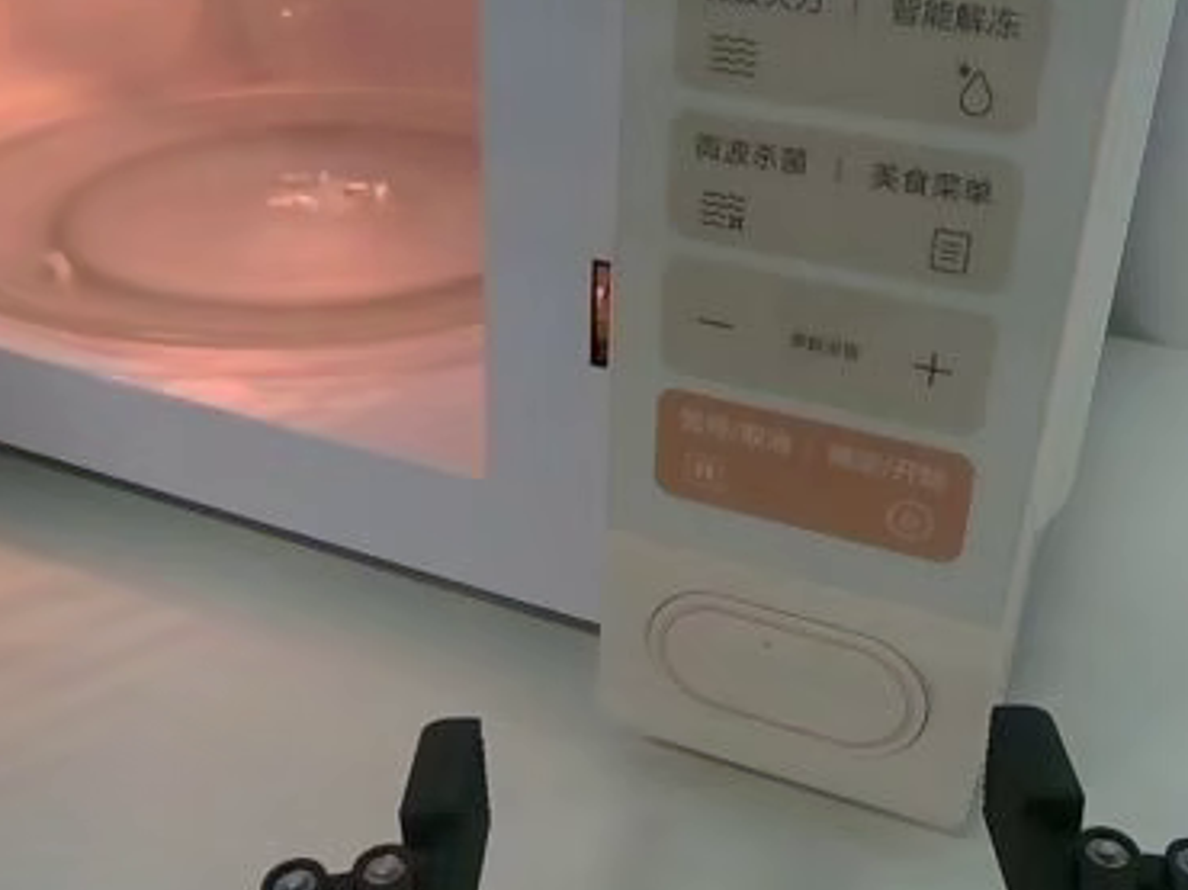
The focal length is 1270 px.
### The button @ x=746, y=660 length, in centimeters? Reply in plain English.
Somewhere around 5.6 cm.

### depth from camera for the button @ x=746, y=660
Give it in centimeters. Reply in plain English.
25.2 cm.

